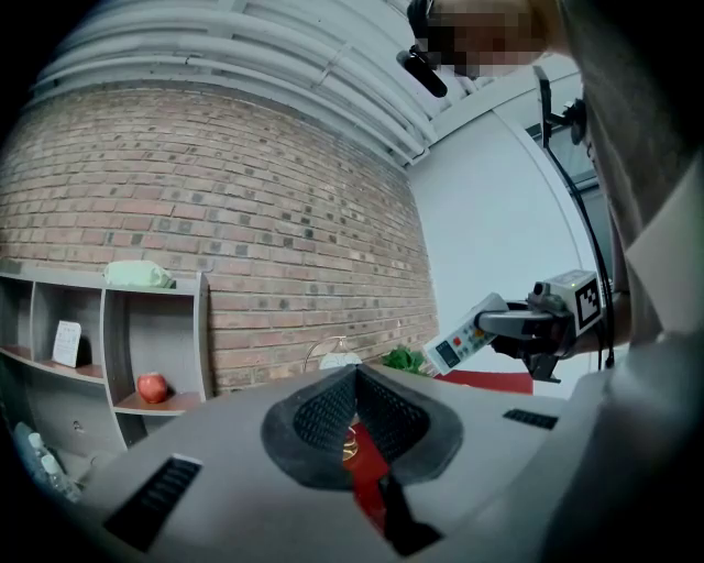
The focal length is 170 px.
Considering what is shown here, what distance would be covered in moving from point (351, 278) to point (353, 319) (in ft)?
0.618

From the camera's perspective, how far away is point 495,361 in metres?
0.842

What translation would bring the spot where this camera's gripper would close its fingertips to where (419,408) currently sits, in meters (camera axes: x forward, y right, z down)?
(-0.057, 0.018, -0.005)

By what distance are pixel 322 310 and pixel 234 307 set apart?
0.319 meters

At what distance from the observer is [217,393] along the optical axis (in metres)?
0.361

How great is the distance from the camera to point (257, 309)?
1.646 ft

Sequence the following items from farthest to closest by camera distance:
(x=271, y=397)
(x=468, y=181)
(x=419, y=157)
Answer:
(x=419, y=157), (x=468, y=181), (x=271, y=397)

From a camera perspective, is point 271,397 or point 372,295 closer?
point 271,397

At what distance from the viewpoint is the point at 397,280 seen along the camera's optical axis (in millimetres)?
992

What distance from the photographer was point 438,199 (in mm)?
1296

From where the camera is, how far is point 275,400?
0.061 metres

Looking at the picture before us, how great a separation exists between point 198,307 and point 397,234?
3.704ft

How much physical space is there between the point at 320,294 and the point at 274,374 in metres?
0.341

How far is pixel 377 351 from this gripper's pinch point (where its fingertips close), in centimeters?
74.0

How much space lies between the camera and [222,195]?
1.575 feet

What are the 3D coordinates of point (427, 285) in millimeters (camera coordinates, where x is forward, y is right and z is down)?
(1231, 593, 19)

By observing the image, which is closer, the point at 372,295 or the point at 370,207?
the point at 372,295

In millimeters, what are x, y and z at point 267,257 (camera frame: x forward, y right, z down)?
(555, -300, -90)

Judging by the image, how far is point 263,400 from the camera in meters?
0.060

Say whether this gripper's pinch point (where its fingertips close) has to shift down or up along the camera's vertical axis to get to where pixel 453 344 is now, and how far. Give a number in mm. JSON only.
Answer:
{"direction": "down", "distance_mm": 31}

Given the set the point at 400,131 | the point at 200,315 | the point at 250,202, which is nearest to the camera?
the point at 200,315

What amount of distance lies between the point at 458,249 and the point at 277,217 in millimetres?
1258

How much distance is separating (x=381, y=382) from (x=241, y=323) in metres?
0.528

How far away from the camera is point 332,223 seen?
77.4cm

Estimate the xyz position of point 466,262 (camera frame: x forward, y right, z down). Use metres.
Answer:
(1.101, 0.871, -0.157)

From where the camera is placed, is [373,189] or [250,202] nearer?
[250,202]

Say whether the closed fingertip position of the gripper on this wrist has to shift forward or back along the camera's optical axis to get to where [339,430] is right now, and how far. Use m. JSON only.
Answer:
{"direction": "back", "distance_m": 0.032}
